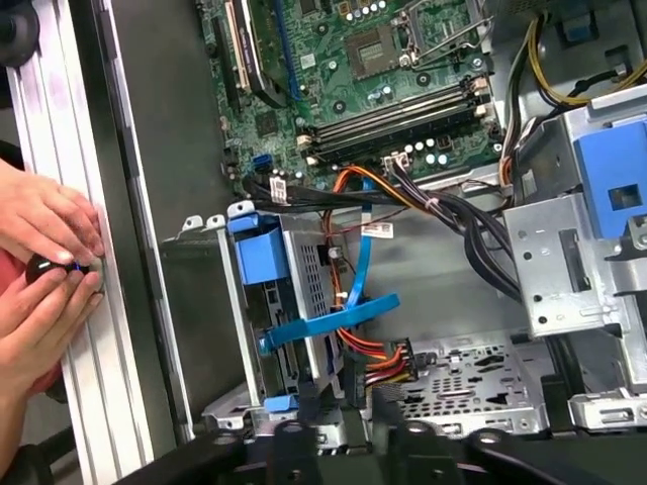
Question: What distance separates point column 637, row 399 from the camera? Report lengths in m. Round it. Use a full sentence.
Answer: The estimated depth of point column 637, row 399 from the camera is 0.17 m.

Question: Tell me the distance between point column 71, row 279 and point column 637, row 399. Report lengths in m. Round it. Use a full sentence.
Answer: The distance from point column 71, row 279 to point column 637, row 399 is 0.49 m.

Question: Along the viewing direction, how far away is point column 584, row 423? Report lengths in m. Round it. Use a full sentence.
Answer: The distance from the camera to point column 584, row 423 is 0.17 m.

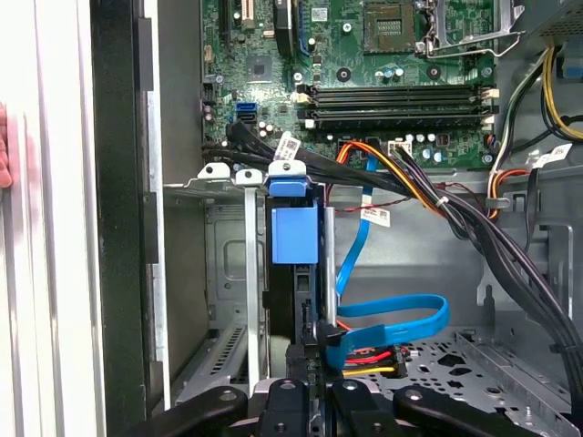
Question: What distance separates point column 370, row 309 from the camera? Report lengths in m. Round it. Use a full sentence.
Answer: The estimated depth of point column 370, row 309 from the camera is 0.21 m.

Question: Tell me the distance between point column 370, row 309 and the disk at column 296, row 274. Report lengths in m. Round it. Use a full sentence.
Answer: The distance from point column 370, row 309 to the disk at column 296, row 274 is 0.06 m.

Question: Along the viewing direction, how far away is point column 107, row 165? Report lengths in m. Round it. Use a full sentence.
Answer: The distance from the camera to point column 107, row 165 is 0.15 m.

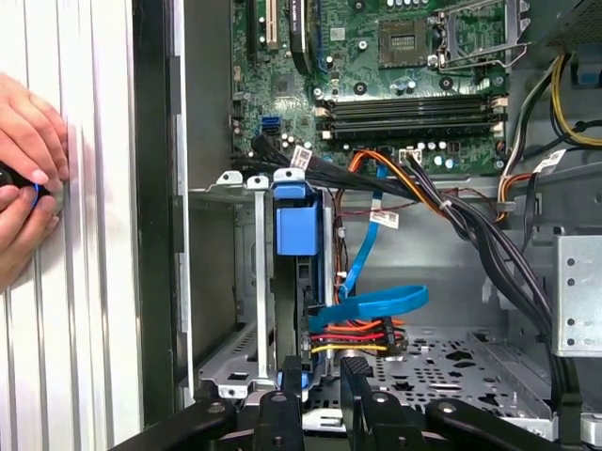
Question: What distance separates the disk at column 297, row 231 from the camera? Report lengths in m. Round it. Use a full sentence.
Answer: The estimated depth of the disk at column 297, row 231 from the camera is 0.21 m.

Question: Tell me the distance between the grey metal drive cage at column 235, row 282 and the disk at column 297, row 231. Report lengths in m. Round it. Use a full sentence.
Answer: The distance from the grey metal drive cage at column 235, row 282 to the disk at column 297, row 231 is 0.18 m.

Question: Along the viewing direction, how far away is the grey metal drive cage at column 235, row 282? Report lengths in m. Round it. Use a full sentence.
Answer: The distance from the camera to the grey metal drive cage at column 235, row 282 is 0.37 m.

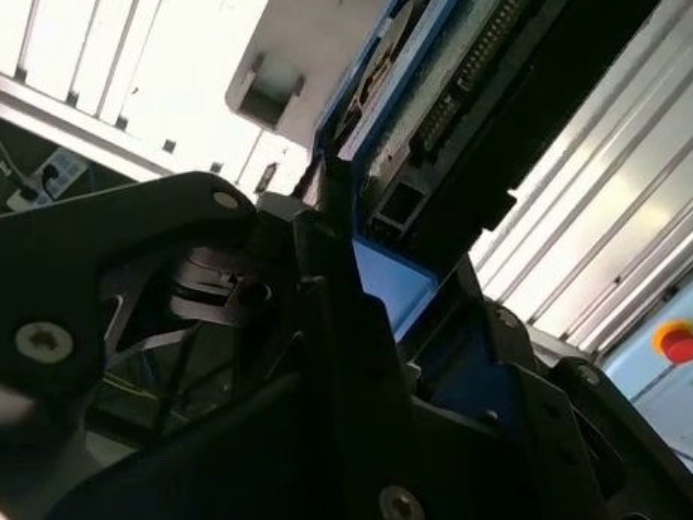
Question: What distance separates point column 453, row 465 from the camera? Report lengths in m. Round it. Use a full sentence.
Answer: The estimated depth of point column 453, row 465 from the camera is 0.08 m.

Question: Tell me the distance between the disk at column 469, row 93 and point column 499, row 256. Report lengths in m. Round it. Use a full sentence.
Answer: The distance from the disk at column 469, row 93 to point column 499, row 256 is 0.43 m.

Question: Along the viewing direction, how far away is point column 139, row 484? Report lengths in m. Round it. Use a full sentence.
Answer: The distance from the camera to point column 139, row 484 is 0.06 m.

